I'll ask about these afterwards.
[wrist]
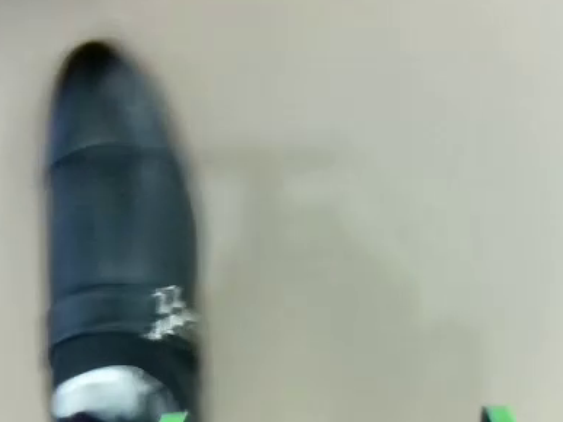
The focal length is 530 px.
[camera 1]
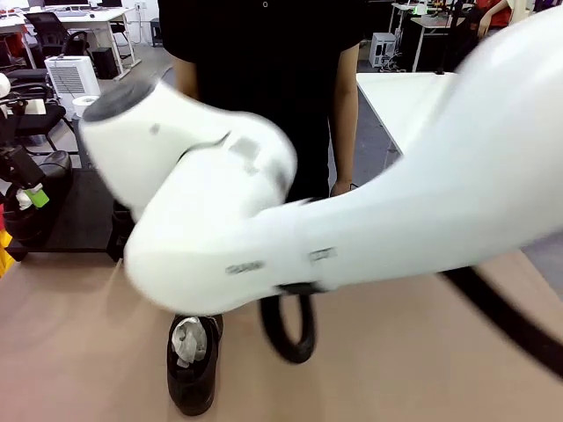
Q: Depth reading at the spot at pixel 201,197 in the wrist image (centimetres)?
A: 31.7 centimetres
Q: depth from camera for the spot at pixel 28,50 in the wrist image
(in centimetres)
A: 30.0 centimetres
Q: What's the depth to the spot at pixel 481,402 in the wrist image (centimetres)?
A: 34.2 centimetres
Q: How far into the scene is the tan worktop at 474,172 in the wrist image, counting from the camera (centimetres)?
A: 33.1 centimetres
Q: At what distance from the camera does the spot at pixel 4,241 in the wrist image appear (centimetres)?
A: 30.6 centimetres
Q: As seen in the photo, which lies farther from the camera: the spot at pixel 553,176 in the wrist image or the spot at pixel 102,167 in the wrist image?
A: The spot at pixel 553,176 in the wrist image
